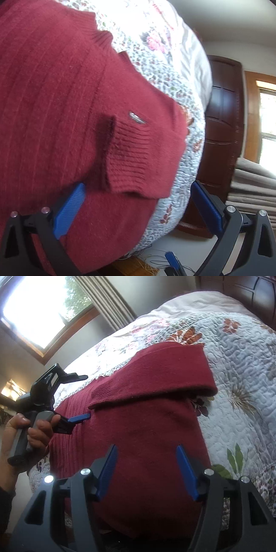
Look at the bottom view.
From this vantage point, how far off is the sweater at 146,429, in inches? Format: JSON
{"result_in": 9.3}
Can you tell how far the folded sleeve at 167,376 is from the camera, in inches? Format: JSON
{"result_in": 10.2}
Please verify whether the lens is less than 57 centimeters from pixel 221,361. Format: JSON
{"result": true}
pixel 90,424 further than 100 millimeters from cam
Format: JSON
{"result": true}
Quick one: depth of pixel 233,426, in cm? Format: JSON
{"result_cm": 22.1}
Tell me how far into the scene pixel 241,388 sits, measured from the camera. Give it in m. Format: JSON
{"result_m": 0.250}
